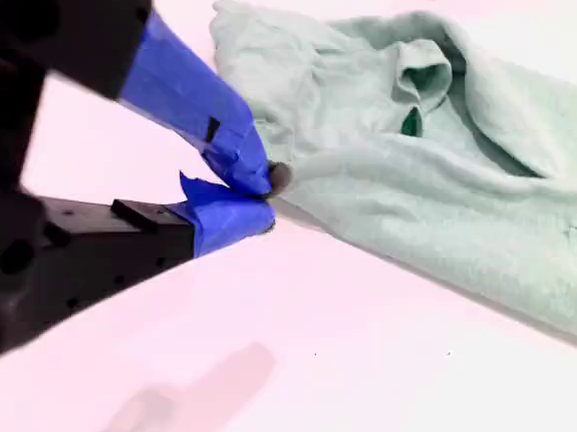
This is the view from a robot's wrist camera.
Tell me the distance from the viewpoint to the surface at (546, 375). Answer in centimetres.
about 15.2 centimetres
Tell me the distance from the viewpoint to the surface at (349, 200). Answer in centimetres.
about 18.9 centimetres
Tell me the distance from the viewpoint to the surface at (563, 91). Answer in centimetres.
about 22.5 centimetres
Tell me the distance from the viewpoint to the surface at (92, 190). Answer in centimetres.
about 25.3 centimetres
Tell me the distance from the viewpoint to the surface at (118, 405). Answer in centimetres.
about 17.6 centimetres
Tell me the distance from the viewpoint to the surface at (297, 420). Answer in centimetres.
about 16.0 centimetres
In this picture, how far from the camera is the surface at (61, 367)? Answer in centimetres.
about 19.0 centimetres
